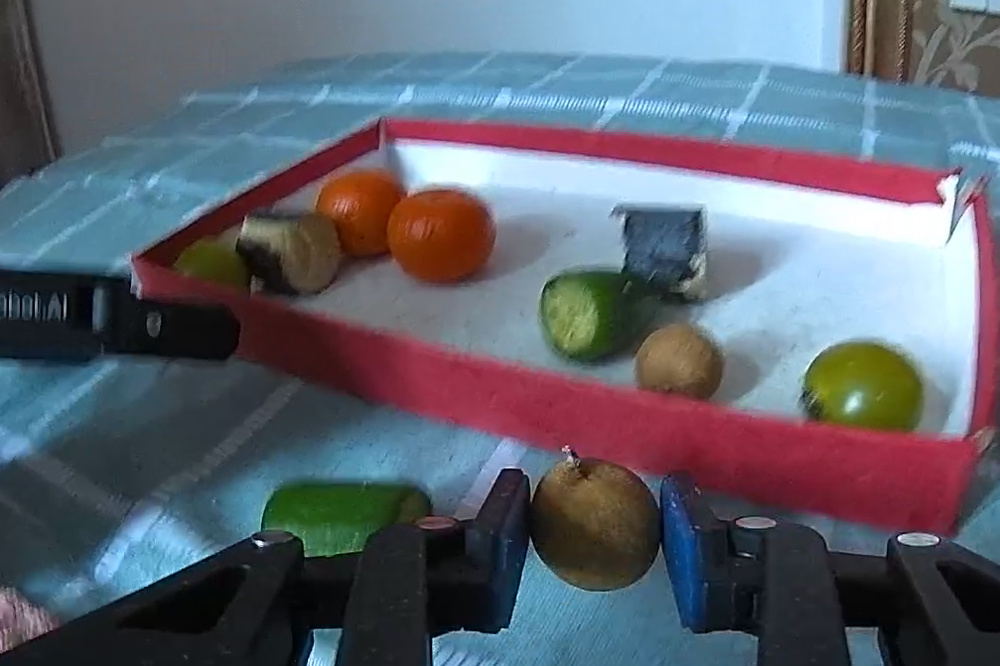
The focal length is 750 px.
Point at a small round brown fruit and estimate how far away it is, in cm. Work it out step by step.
Position in the image: (680, 359)
Opposite edges: (637, 351), (723, 366)
Span in the image = √((723 − 637)² + (366 − 351)²) = 87 px
Real span ≈ 2.6 cm
Depth = focal length × real span / span in the image = 750 × 2.6 / 87 = 22.4 cm
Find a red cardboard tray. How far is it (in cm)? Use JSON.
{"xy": [824, 247], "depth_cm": 31.4}
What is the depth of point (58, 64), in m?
0.95
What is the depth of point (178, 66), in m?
0.96
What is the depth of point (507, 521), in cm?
11.0
